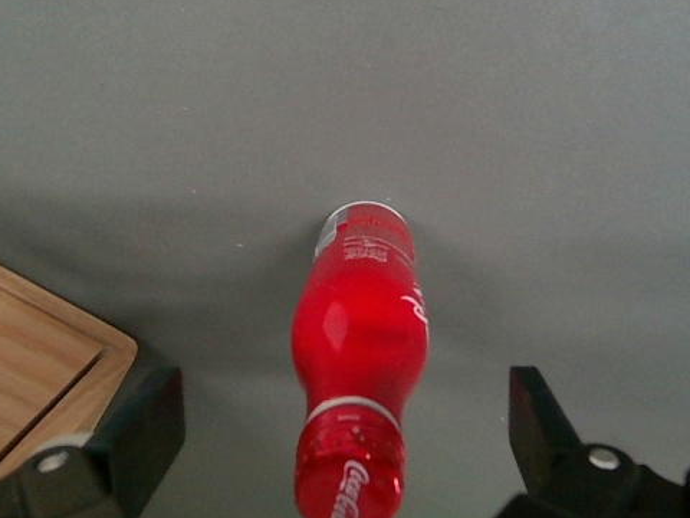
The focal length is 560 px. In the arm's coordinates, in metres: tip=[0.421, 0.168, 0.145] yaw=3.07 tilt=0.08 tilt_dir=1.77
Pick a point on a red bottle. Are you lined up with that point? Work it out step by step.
Red bottle: pixel (360, 331)
Going straight down, the gripper lands at: (340, 377)
Error right in the image ~ 0.005 m
Error up in the image ~ 0.000 m
Image right, in the arm's axes = (cos(yaw), sin(yaw)) = (cos(3.07), sin(3.07)) = (-0.997, 0.072)
Image up, in the arm's axes = (-sin(yaw), cos(yaw)) = (-0.072, -0.997)
Move = error right * image right + error up * image up = 0.005 * (-0.997, 0.072) + 0.000 * (-0.072, -0.997) = (-0.005, 0.000) m
Target = tip + move = (0.421, 0.168) + (-0.005, 0.000) = (0.416, 0.168) m
Length of the move = sqrt((-0.005)**2 + 0.000**2) = 0.005 m
Lined up (within 0.02 m)? 0.005 < 0.02, so yes
